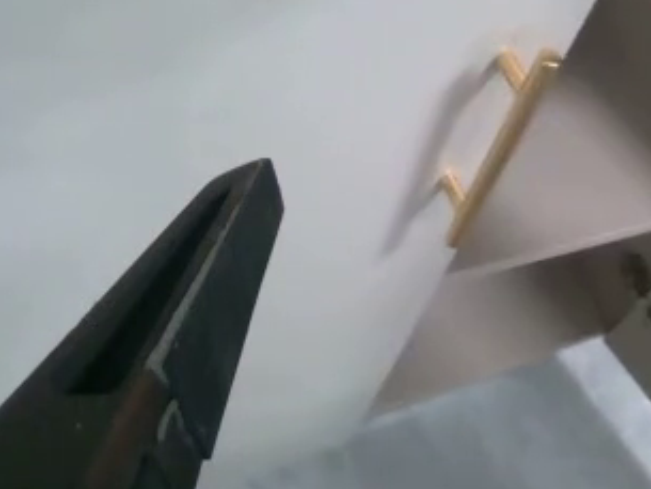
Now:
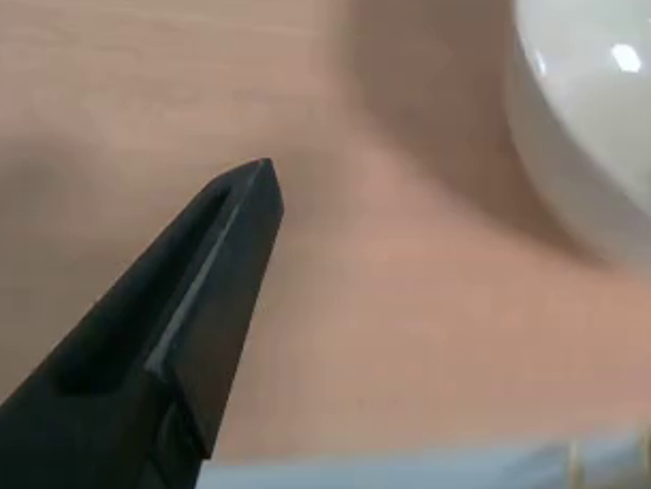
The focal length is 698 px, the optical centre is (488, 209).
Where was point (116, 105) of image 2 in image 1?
out of view
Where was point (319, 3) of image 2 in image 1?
out of view
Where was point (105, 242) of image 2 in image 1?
out of view
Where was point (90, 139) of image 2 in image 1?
out of view
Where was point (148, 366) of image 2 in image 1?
on the gripper
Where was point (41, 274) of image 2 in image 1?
out of view
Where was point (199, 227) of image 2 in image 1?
on the gripper
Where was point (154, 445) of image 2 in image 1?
on the gripper
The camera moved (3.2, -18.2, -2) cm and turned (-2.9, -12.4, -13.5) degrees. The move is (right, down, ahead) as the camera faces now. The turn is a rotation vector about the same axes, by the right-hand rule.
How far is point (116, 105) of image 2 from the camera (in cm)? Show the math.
In image 1: out of view, so can't triangulate
Depth by eye: about 20.4 cm
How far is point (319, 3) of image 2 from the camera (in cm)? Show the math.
In image 1: out of view, so can't triangulate
Depth by eye: about 25.5 cm
